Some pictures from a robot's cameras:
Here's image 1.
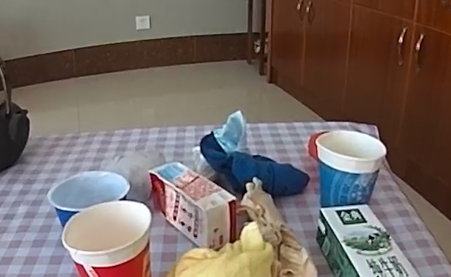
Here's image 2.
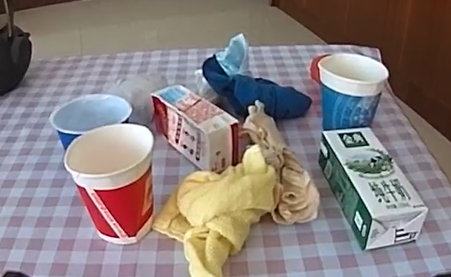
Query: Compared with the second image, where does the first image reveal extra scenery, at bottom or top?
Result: top
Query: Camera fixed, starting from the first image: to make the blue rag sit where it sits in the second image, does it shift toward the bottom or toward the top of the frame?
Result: toward the top
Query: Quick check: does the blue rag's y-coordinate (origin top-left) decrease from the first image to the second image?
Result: yes
